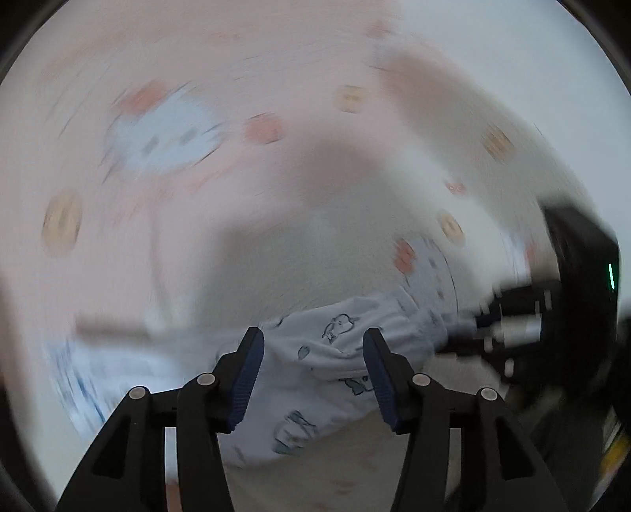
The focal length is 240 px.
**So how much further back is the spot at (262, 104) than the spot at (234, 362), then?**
24.4 centimetres

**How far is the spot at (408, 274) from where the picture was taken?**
27.0 centimetres

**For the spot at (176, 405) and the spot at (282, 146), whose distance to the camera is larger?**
the spot at (282, 146)

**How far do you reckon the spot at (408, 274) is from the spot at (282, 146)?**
26.8 centimetres

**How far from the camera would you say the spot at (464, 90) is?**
31.9 centimetres

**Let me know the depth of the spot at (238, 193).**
28.1 centimetres

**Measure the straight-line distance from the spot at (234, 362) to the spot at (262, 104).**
39.9 centimetres

